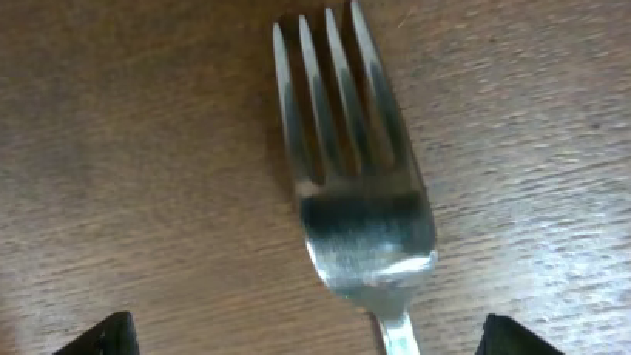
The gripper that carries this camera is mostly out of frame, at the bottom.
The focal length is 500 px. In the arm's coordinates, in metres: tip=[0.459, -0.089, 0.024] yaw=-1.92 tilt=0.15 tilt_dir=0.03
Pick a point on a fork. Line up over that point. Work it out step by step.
Fork: pixel (364, 210)
Spot straight below the gripper: (314, 262)
Error right in the picture ≈ 0.011 m
Error up in the picture ≈ 0.020 m
Picture right, in the arm's axes = (cos(yaw), sin(yaw)) = (cos(-1.92), sin(-1.92)) = (-0.342, -0.940)
Picture up, in the arm's axes = (-sin(yaw), cos(yaw)) = (0.940, -0.342)
Move = error right * picture right + error up * picture up = 0.011 * (-0.342, -0.940) + 0.020 * (0.940, -0.342) = (0.015, -0.017) m
Target = tip + move = (0.459, -0.089) + (0.015, -0.017) = (0.474, -0.106) m
Distance to move = sqrt(0.015^2 + (-0.017)^2) = 0.023 m
Lined up before moving (within 0.02 m)? 0.023 >= 0.02, so no
